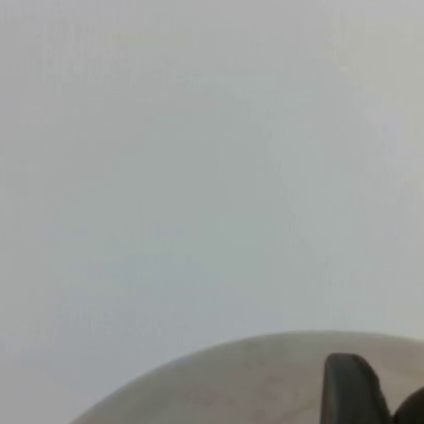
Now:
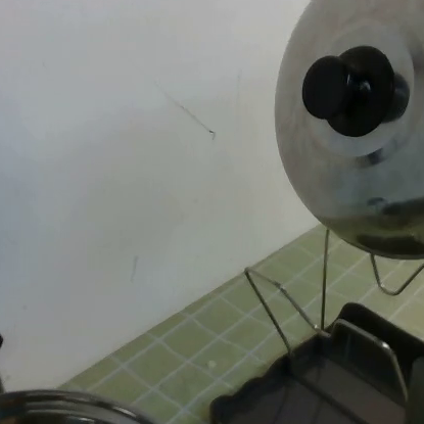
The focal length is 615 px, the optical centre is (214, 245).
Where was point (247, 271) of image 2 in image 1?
out of view
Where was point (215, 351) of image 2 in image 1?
out of view
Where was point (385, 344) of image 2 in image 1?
out of view
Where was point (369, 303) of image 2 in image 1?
out of view
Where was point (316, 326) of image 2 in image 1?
out of view
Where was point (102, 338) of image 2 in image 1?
out of view
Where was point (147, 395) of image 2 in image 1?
out of view
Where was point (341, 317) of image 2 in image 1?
out of view
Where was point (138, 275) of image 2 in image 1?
out of view
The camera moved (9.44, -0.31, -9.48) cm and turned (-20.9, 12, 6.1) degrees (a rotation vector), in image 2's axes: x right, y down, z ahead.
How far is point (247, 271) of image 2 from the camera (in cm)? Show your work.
In image 1: out of view, so can't triangulate
Estimated depth ≈ 75.2 cm
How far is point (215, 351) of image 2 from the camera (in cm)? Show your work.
In image 1: out of view, so can't triangulate
Estimated depth ≈ 65.6 cm
